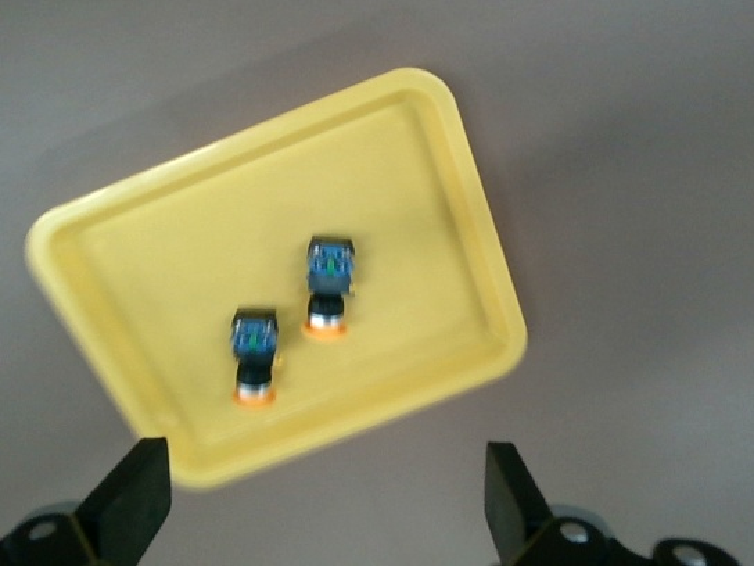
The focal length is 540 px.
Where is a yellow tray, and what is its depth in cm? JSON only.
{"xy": [146, 265], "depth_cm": 42.9}
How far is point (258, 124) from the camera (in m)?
0.384
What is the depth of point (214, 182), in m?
0.415
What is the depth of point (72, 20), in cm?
37.4
